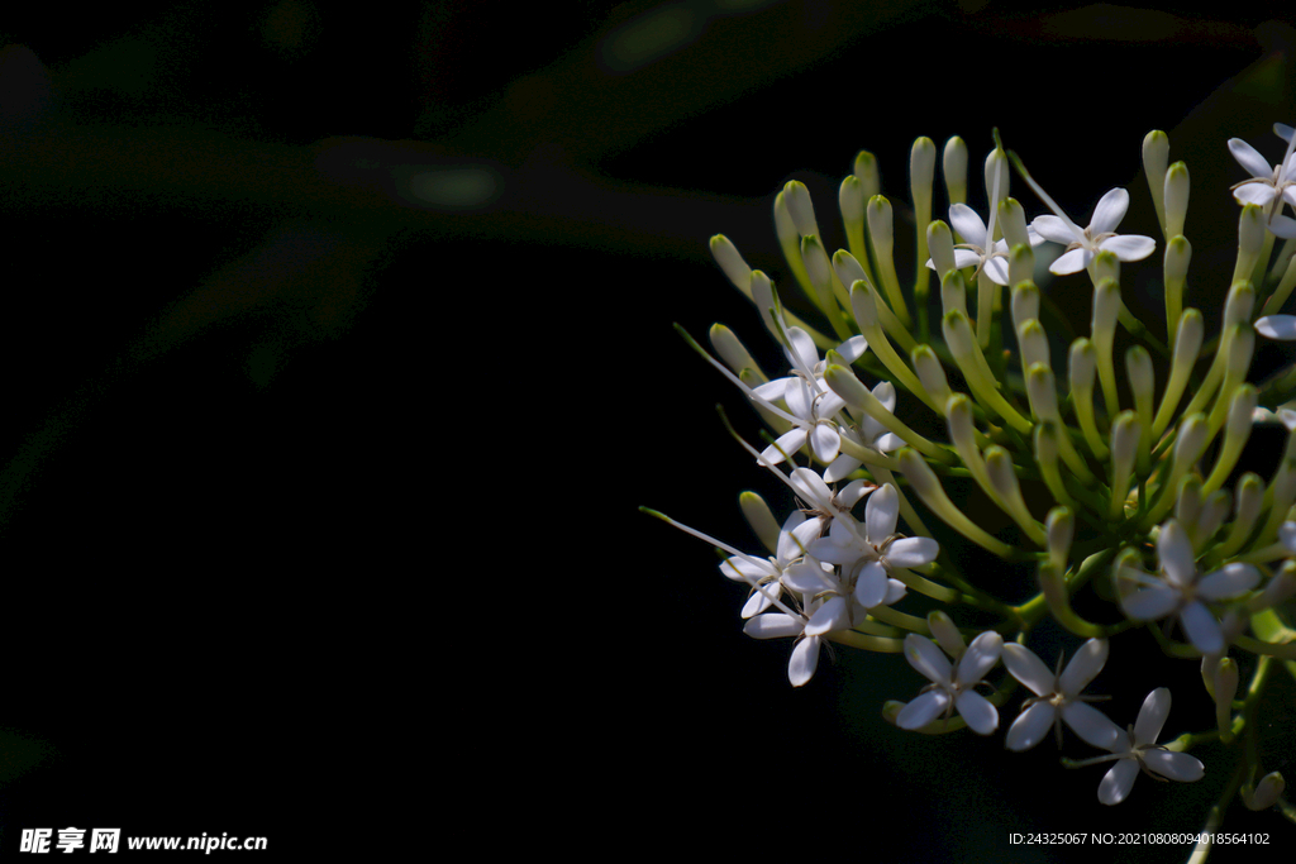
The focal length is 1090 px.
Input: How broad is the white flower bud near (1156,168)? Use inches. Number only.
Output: 0.1
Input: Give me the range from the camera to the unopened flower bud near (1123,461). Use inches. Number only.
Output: 3.8
